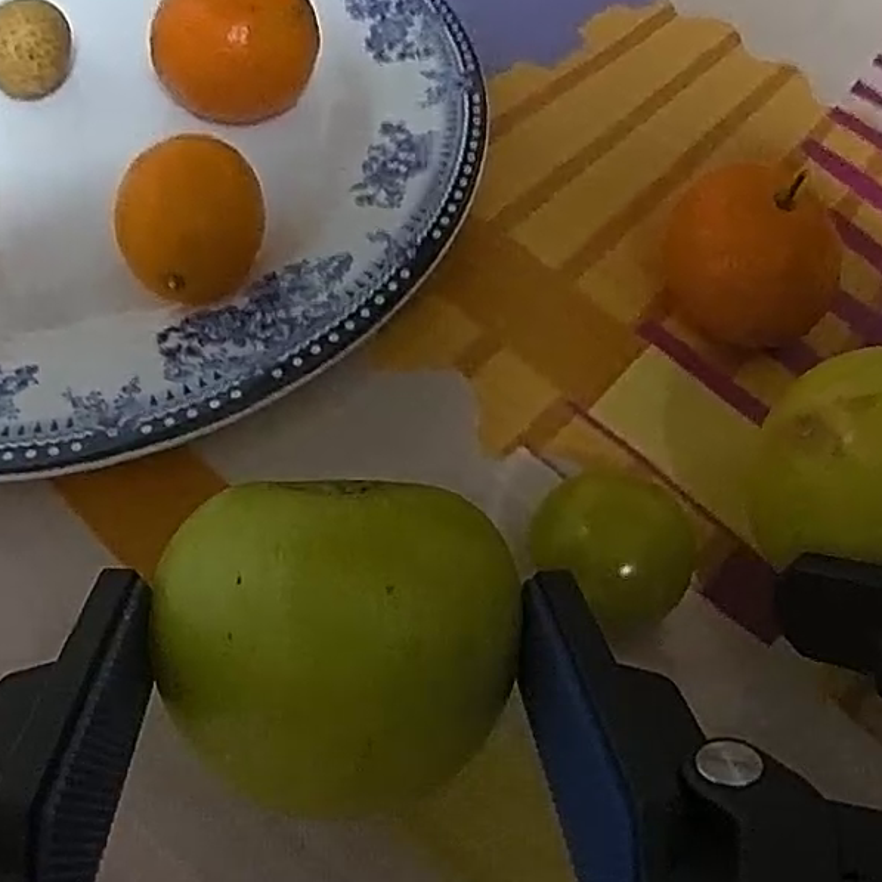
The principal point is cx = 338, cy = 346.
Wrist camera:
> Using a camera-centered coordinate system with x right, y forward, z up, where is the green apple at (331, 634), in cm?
(0.0, 10.0, -3.1)
